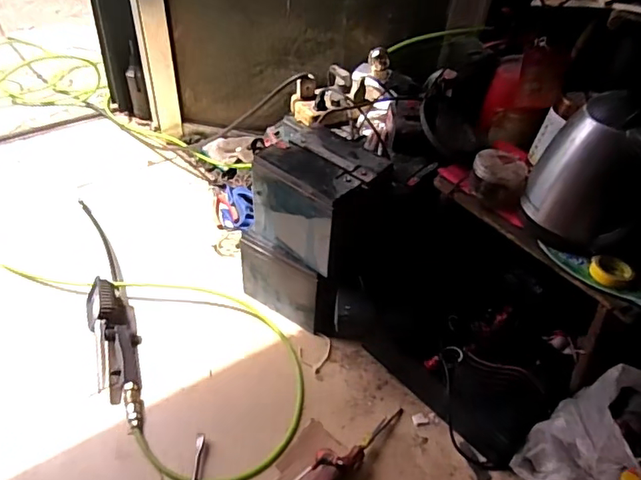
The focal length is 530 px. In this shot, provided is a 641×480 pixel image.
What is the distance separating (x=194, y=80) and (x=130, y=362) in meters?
0.784

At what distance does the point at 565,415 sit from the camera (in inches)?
29.97

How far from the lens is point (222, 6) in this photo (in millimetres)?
1237

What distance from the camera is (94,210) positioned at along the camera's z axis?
1264 millimetres

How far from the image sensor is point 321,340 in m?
1.026

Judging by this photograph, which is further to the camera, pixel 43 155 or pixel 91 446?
pixel 43 155

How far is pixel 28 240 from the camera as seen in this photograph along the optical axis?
4.176ft

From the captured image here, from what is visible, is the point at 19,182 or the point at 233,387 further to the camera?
the point at 19,182

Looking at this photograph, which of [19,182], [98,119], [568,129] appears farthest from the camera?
[98,119]

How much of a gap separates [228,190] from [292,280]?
44.3 cm

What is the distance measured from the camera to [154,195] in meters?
1.335

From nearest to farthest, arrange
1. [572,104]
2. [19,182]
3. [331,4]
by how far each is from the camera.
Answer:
[572,104] < [331,4] < [19,182]

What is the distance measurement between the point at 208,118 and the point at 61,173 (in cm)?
41.2

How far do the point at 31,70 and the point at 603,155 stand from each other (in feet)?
6.651

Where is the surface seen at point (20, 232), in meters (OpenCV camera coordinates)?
(-0.736, -0.019, 1.281)

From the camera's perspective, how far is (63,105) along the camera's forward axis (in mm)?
1717

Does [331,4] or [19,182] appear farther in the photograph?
[19,182]

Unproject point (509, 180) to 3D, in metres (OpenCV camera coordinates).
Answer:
(0.306, -0.096, 0.858)

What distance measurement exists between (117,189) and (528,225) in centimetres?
98.6

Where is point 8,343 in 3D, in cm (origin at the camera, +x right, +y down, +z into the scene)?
(-78.4, 26.0, 131.6)

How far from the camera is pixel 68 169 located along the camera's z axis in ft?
4.585

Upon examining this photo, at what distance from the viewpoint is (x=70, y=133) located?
5.149 feet

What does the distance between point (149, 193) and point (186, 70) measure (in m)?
0.334
